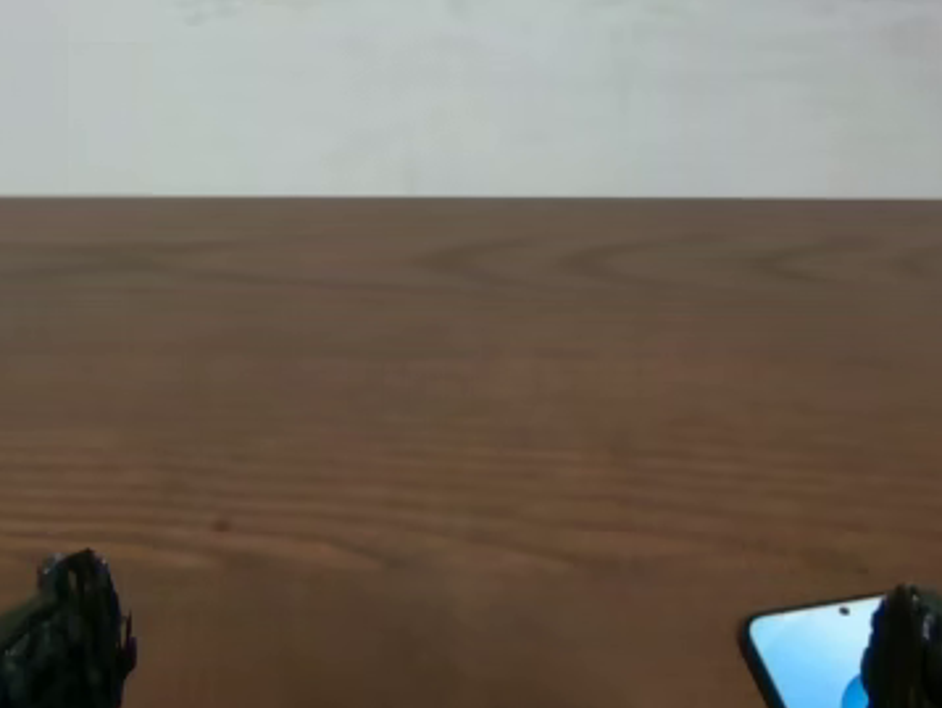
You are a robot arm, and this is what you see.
right of the claw: the phone at (819, 675)? Answer: yes
How much reach is still needed along the approach axis to get level with the phone at (819, 675)? A rough figure will do. Answer: 12 cm
For alignment with the phone at (819, 675), how much vertical motion in the tool frame does the gripper need? A rough figure will do. Answer: down 14 cm
